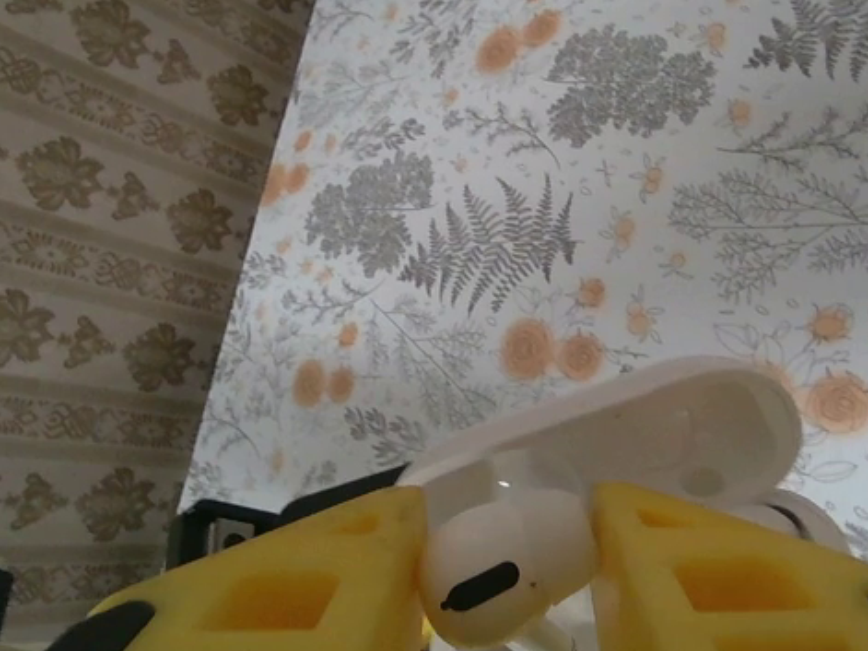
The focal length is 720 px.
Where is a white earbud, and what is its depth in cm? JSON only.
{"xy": [485, 581], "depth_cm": 8.3}
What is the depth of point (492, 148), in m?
0.532
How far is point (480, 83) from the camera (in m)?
0.561
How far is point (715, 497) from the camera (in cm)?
10.1
